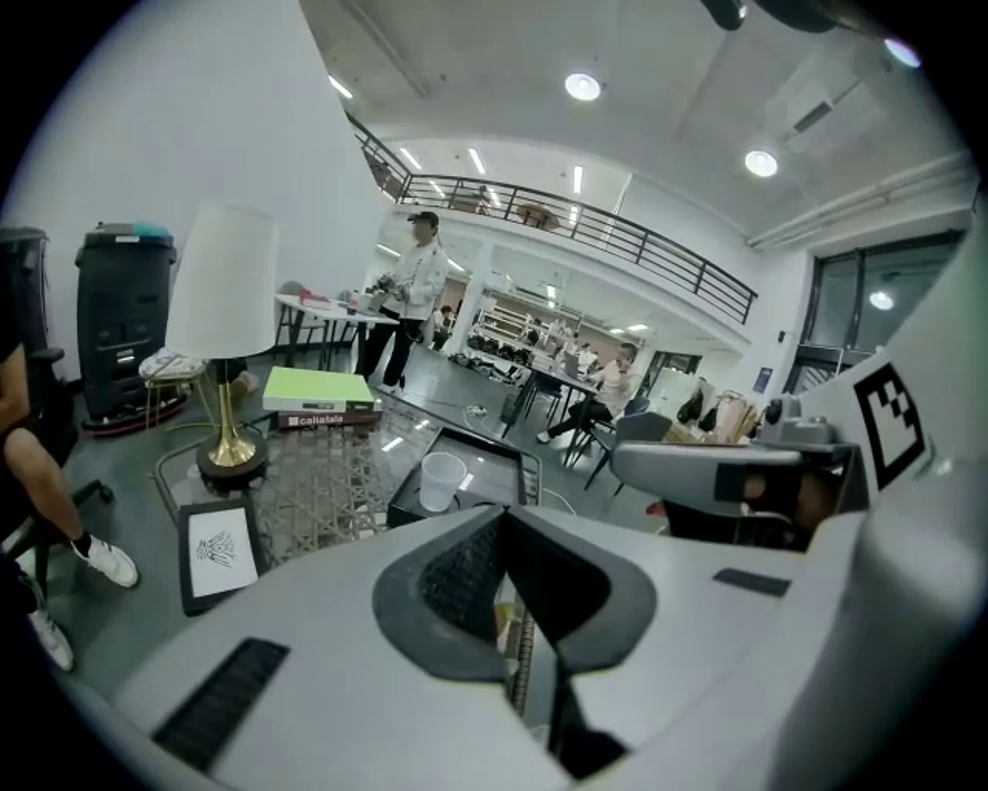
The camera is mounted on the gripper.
The real width of the cup at <443, 470> is roughly 5.4 centimeters.
The depth of the cup at <443, 470> is 36.1 centimeters.
